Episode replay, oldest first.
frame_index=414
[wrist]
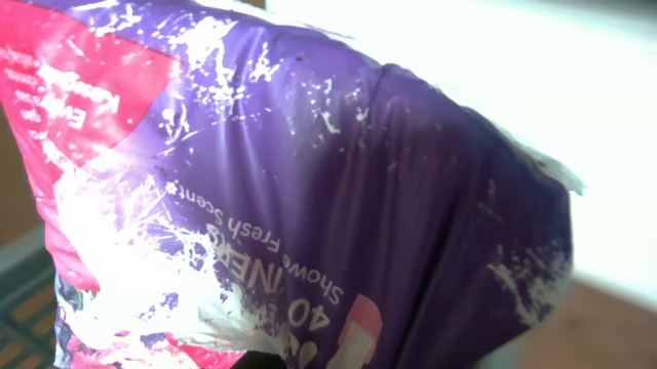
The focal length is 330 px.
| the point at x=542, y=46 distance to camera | 40.1 centimetres |
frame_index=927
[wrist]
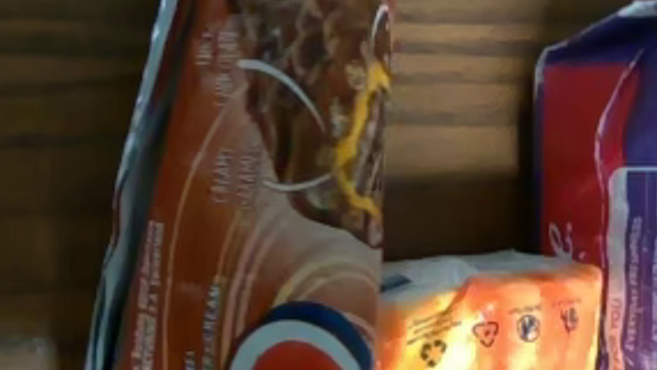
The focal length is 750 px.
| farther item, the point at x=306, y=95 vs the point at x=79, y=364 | the point at x=79, y=364 |
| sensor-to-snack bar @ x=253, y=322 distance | 10.2 centimetres |
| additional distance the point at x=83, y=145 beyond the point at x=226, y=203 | 2.3 centimetres |
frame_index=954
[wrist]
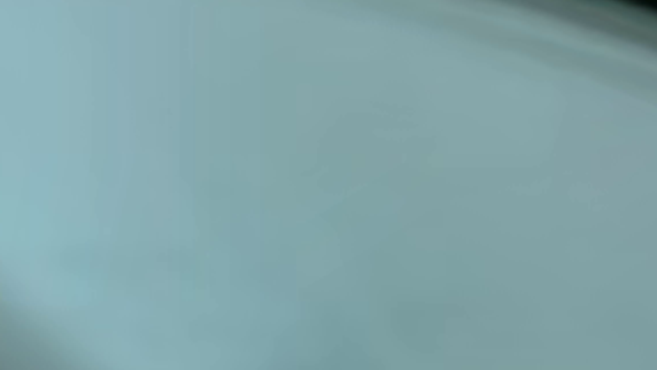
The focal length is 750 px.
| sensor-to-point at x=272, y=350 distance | 56.0 centimetres |
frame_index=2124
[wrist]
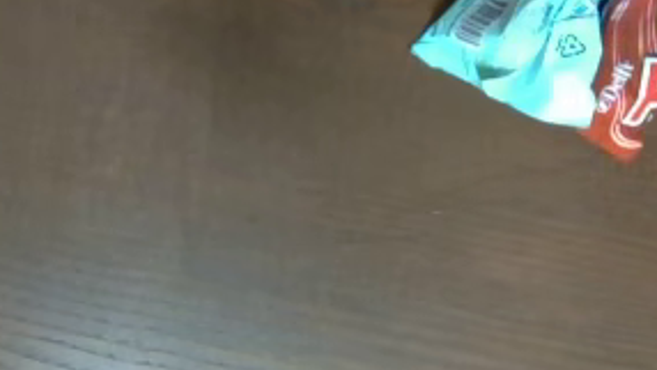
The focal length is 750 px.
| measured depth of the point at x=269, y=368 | 32.9 centimetres |
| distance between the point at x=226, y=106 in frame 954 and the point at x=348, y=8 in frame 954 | 8.5 centimetres |
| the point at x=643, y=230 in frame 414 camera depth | 46.7 centimetres |
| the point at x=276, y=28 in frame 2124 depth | 33.4 centimetres |
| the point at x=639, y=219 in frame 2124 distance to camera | 35.5 centimetres |
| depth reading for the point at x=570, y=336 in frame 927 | 12.4 centimetres |
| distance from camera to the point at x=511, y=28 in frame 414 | 40.6 centimetres |
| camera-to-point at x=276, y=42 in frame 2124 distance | 33.4 centimetres |
